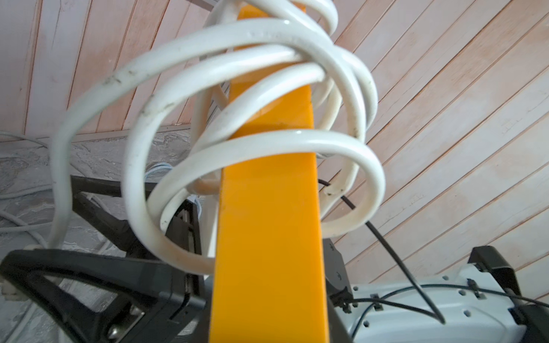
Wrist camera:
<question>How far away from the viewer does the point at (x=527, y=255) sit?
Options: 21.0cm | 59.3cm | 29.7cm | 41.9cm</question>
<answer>59.3cm</answer>
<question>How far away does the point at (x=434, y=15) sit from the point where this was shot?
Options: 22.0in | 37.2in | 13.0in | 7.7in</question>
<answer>22.0in</answer>
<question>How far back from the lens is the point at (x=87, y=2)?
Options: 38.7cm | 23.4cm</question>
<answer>38.7cm</answer>
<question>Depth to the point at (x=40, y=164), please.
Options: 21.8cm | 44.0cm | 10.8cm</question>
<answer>44.0cm</answer>
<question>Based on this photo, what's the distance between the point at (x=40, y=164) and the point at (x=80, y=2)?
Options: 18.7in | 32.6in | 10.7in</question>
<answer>10.7in</answer>
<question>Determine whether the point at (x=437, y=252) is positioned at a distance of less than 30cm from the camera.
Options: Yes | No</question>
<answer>No</answer>
